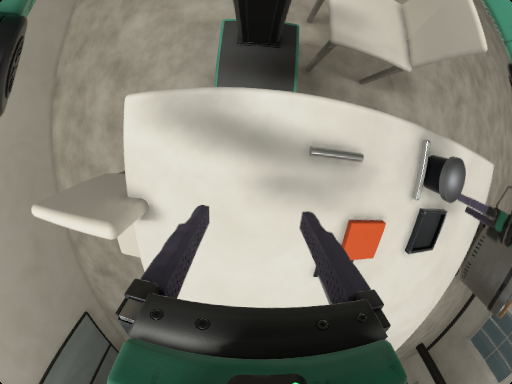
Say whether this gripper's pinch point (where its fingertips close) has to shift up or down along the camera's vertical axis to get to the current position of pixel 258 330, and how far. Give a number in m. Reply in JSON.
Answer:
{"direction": "down", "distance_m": 0.018}

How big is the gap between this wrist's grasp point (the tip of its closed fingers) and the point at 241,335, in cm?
12.4

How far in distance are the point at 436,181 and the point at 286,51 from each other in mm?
837

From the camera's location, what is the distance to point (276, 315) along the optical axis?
2.05 inches

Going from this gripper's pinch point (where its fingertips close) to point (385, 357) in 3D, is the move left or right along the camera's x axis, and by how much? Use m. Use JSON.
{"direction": "right", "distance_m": 0.038}

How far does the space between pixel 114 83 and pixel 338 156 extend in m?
1.505

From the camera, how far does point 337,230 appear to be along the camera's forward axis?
0.469 meters

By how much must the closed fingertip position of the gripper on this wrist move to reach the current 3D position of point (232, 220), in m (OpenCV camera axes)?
(-0.056, 0.046, 0.289)

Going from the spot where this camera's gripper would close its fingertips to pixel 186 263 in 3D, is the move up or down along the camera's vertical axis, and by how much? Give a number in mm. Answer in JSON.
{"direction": "down", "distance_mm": 19}

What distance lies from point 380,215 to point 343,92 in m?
0.926

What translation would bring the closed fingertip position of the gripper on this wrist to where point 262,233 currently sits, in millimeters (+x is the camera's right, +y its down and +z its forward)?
(16, 80, 301)

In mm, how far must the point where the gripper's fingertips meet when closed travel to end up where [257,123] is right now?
278

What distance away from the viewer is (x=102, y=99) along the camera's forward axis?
3.248 feet

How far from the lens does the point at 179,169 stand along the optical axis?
416mm

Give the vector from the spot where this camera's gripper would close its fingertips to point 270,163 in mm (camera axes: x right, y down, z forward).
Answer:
(32, -85, 248)

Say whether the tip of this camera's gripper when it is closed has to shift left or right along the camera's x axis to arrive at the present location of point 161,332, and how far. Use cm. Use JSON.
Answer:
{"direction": "left", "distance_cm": 2.7}

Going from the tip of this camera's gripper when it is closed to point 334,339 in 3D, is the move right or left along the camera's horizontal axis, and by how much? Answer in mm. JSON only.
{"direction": "right", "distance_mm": 24}

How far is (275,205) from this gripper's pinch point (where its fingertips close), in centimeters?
28.2

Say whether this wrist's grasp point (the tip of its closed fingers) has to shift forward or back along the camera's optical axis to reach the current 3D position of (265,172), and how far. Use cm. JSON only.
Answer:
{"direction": "forward", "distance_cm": 25.4}

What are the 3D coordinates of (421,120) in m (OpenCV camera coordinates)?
(1.322, -0.571, 1.055)
